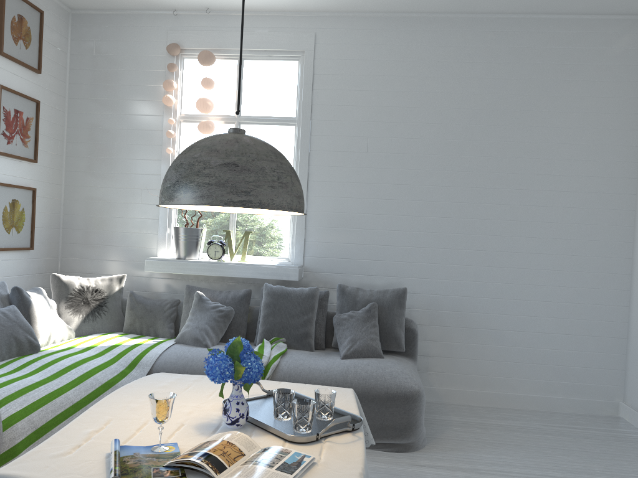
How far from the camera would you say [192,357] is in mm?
4311

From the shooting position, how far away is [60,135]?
18.2 feet

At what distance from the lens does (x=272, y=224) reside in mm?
5502

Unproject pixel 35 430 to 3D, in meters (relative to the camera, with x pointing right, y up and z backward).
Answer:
(-1.52, -0.97, -2.96)

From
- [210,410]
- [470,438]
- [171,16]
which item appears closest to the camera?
[210,410]

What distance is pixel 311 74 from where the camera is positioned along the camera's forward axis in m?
5.36

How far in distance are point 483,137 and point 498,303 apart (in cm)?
158

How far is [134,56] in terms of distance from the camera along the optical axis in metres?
5.55

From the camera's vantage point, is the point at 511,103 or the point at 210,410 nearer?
the point at 210,410

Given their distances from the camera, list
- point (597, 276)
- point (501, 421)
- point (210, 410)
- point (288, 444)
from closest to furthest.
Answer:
point (288, 444) < point (210, 410) < point (501, 421) < point (597, 276)

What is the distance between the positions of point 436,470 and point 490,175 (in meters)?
2.79

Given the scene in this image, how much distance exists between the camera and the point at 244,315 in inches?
196

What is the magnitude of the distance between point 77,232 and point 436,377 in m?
3.87

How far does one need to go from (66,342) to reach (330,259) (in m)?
2.43

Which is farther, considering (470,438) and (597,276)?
(597,276)

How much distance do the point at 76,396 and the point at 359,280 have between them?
2.77 metres

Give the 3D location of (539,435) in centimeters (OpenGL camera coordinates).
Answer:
(177, -150, -445)

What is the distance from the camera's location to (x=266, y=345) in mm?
4514

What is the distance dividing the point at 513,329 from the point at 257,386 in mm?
3188

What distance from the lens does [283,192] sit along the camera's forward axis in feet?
6.74

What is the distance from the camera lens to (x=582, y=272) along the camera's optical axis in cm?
514

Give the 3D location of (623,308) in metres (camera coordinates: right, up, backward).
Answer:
(2.81, -0.55, -5.11)
